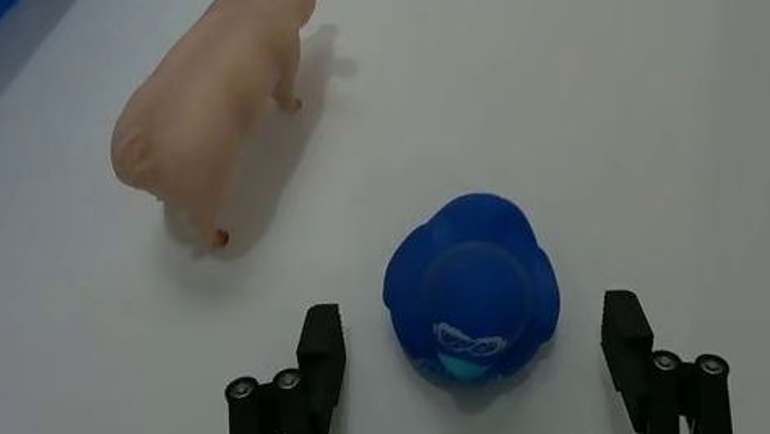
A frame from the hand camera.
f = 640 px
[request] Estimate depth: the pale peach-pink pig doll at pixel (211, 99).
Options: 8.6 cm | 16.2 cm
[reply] 16.2 cm
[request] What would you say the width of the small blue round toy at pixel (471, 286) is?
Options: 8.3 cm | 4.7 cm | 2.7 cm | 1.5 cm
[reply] 4.7 cm
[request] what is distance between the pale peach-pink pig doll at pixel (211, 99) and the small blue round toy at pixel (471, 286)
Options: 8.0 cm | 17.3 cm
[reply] 8.0 cm
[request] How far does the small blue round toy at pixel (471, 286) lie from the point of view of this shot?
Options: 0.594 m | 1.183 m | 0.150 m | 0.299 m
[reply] 0.150 m
